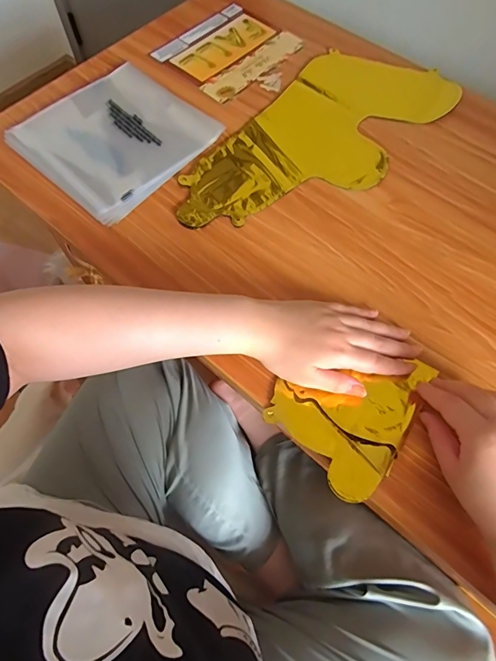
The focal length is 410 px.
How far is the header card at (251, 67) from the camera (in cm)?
60.9
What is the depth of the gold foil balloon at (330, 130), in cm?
53.5
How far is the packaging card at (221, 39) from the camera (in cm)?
63.4
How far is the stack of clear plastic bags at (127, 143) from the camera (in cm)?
54.4
